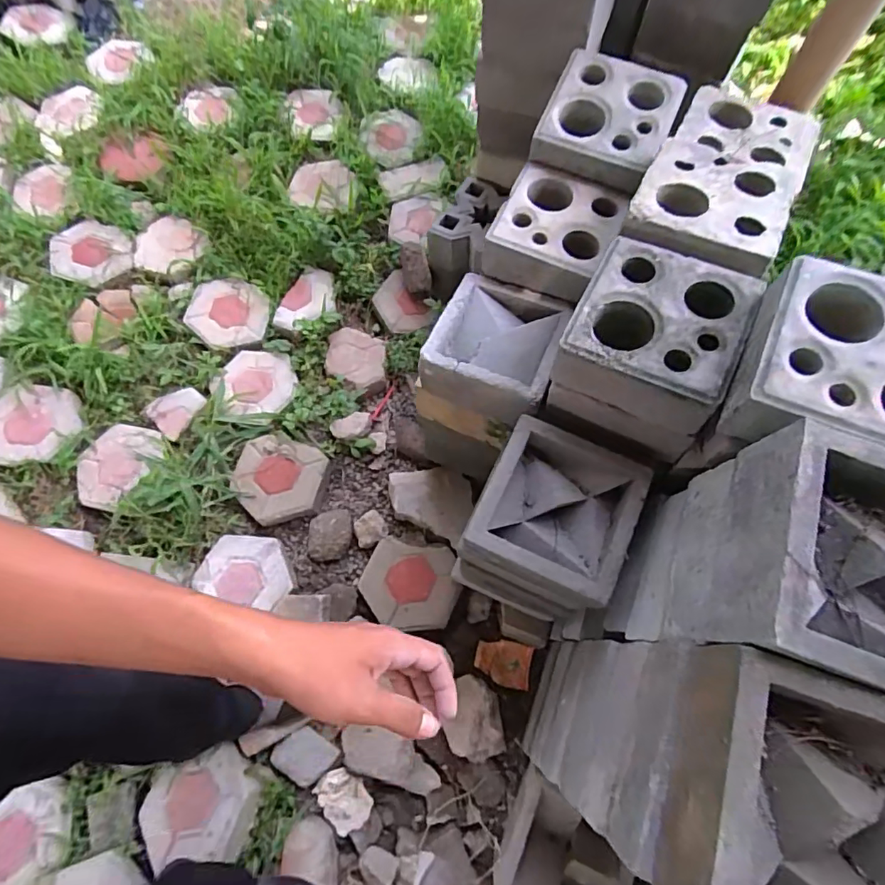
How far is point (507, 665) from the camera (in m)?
1.035
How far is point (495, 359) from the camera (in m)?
0.812
